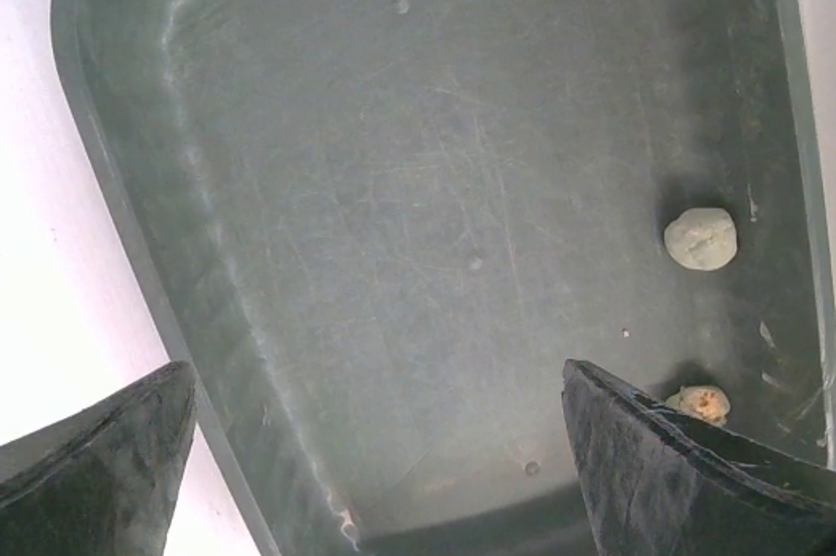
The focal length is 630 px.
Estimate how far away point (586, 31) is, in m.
0.275
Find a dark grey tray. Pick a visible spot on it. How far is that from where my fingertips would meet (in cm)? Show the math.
Where the fingertips would meet: at (377, 377), depth ≈ 14.9 cm
Dark grey tray: at (398, 146), depth ≈ 28.2 cm
Forward = object depth − fingertip depth = 28.2 − 14.9 = 13.3 cm
Right of the fingertips ≈ 0.8 cm
Down from the fingertips ≈ -8.7 cm
Straight-line distance = √(forward² + right² + down²) = √(13.3² + 0.8² + (-8.7)²) = 15.9 cm
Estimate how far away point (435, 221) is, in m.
0.292
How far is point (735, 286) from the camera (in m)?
0.297
